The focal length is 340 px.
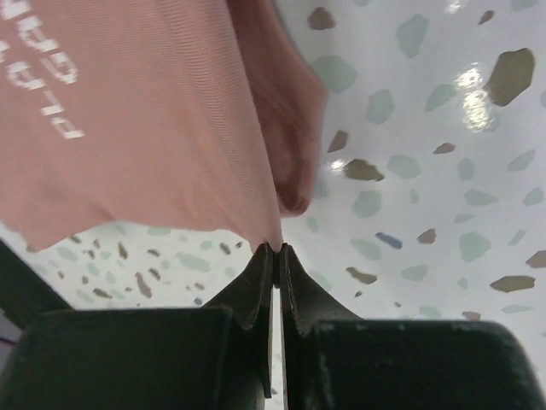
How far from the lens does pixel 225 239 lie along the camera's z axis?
0.23m

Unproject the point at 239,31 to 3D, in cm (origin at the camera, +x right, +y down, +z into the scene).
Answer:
(-1.8, -7.8, 14.5)

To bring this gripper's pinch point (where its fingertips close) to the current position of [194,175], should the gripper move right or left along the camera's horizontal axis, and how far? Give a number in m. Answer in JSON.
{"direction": "left", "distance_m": 0.047}

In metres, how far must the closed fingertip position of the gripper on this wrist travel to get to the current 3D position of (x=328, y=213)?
0.05

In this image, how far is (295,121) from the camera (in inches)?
6.41

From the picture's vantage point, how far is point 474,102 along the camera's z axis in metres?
0.14

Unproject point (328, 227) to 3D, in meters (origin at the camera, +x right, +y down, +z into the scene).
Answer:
(0.028, 0.010, 0.196)

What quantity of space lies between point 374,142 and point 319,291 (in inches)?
3.66

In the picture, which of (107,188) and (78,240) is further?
(78,240)

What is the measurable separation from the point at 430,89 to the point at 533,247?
0.324 feet

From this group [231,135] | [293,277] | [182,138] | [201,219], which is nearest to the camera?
[293,277]

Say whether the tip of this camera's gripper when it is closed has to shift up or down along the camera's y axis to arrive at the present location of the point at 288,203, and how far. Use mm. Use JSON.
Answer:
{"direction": "up", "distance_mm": 21}

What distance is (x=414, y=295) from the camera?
208mm

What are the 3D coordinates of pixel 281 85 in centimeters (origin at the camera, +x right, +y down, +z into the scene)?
(0.1, -5.7, 15.4)

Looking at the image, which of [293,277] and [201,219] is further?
[201,219]

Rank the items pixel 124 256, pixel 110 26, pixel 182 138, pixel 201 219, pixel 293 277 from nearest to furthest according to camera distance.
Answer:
pixel 293 277 → pixel 110 26 → pixel 182 138 → pixel 201 219 → pixel 124 256

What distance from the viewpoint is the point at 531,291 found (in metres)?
0.18

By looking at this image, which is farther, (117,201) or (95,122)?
(117,201)

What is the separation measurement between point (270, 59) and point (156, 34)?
50mm

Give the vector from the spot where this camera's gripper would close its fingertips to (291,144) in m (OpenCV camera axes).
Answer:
(0.007, -0.051, 0.021)

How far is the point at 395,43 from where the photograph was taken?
0.438 feet

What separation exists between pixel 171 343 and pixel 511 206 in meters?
0.17

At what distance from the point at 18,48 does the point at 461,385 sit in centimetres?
22.8

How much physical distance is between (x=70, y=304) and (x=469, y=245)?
37.3 centimetres

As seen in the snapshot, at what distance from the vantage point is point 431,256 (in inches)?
7.39

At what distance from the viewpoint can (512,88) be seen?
0.430ft

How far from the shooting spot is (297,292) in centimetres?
9.0
